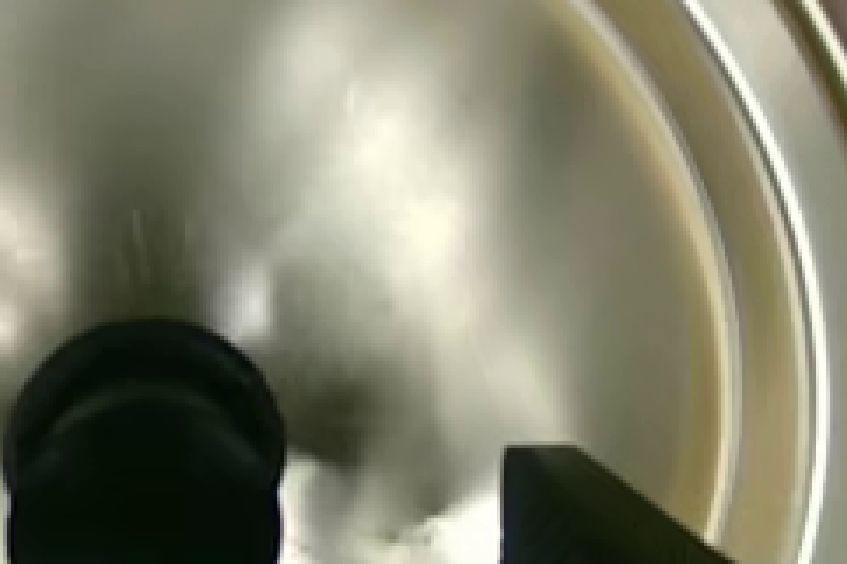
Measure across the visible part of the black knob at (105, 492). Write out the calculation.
Real span ≈ 2.4 cm
Edge pixels: (12, 492), (274, 492)
Apparent span = 274 − 12 = 262 px
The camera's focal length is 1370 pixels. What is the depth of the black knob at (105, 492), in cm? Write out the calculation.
Distance from the camera = focal length × real span ÷ apparent span = 1370 × 2.4 ÷ 262 = 12.5 cm
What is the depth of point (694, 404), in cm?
15.4
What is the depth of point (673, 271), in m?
0.15
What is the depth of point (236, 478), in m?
0.12
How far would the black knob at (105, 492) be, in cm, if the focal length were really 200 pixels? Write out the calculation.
Distance from the camera = focal length × real span ÷ apparent span = 200 × 2.4 ÷ 262 = 1.8 cm
